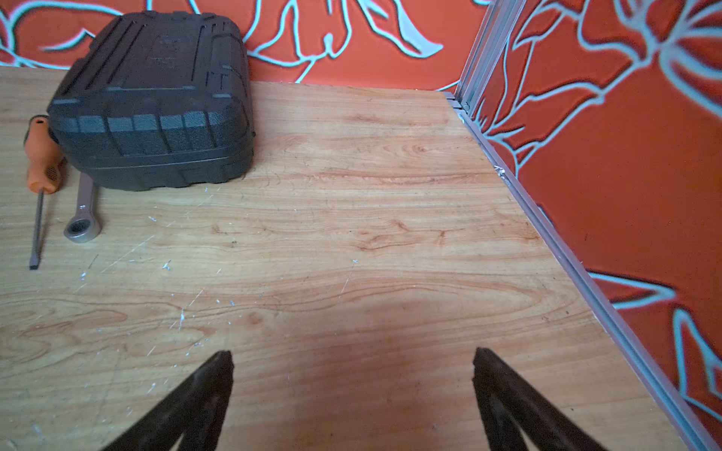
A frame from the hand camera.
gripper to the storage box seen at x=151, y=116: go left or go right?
left
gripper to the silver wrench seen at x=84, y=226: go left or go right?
left
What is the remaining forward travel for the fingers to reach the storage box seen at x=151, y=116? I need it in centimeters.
13.5 centimeters
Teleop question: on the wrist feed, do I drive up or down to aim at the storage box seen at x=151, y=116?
up
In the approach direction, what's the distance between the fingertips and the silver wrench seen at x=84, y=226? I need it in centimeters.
10.7 centimeters
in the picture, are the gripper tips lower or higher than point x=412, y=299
lower
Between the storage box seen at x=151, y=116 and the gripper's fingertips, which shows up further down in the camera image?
the gripper's fingertips
